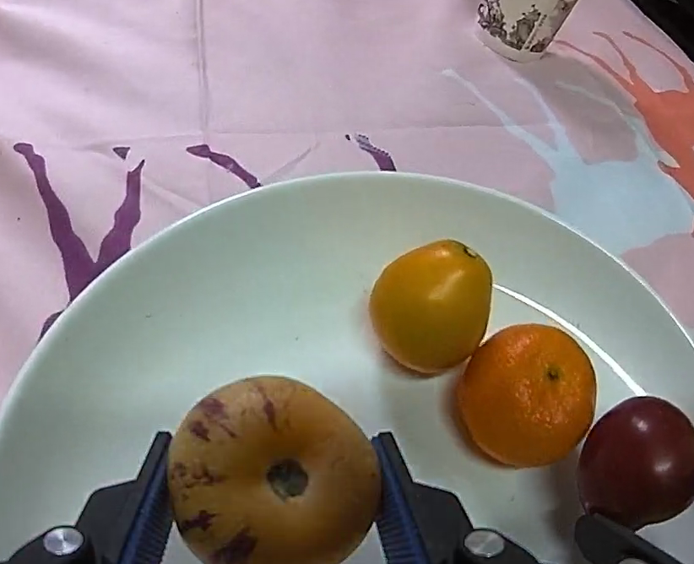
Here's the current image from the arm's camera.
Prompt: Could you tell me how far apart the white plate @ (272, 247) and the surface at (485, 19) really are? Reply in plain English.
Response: The surface at (485, 19) lies at a distance from the white plate @ (272, 247) of about 24.5 centimeters.

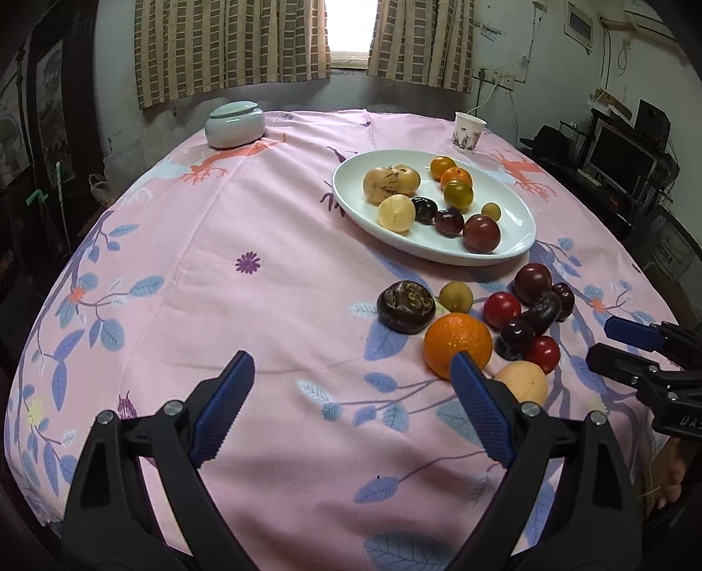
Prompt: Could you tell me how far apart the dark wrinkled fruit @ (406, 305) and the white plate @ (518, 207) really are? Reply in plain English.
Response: The white plate @ (518, 207) lies at a distance from the dark wrinkled fruit @ (406, 305) of about 24.8 centimeters.

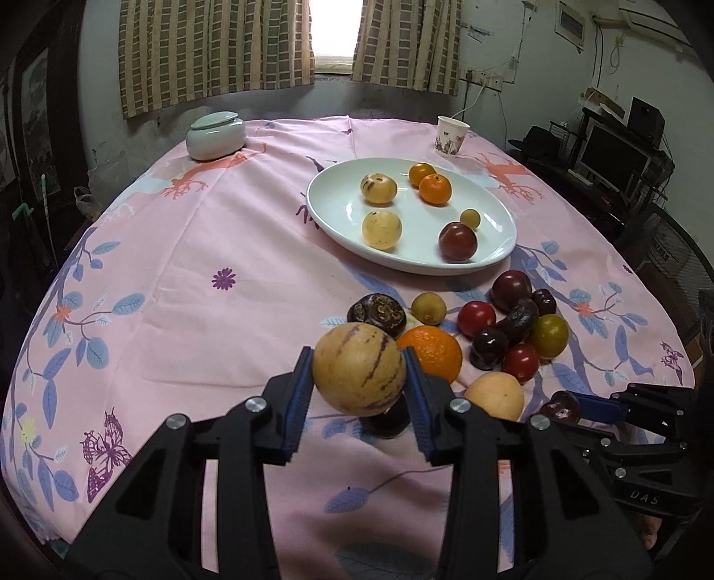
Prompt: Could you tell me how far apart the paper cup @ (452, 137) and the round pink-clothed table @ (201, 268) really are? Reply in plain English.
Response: The round pink-clothed table @ (201, 268) lies at a distance from the paper cup @ (452, 137) of about 52.4 centimeters.

